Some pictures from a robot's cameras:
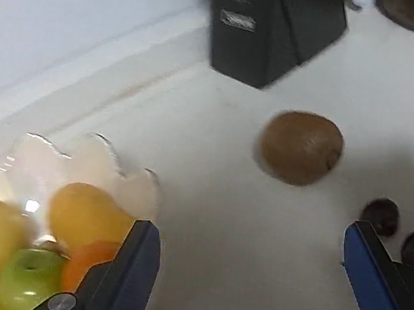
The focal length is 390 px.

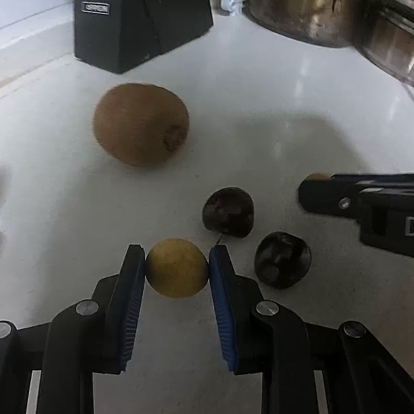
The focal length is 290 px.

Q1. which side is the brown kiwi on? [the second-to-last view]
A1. right

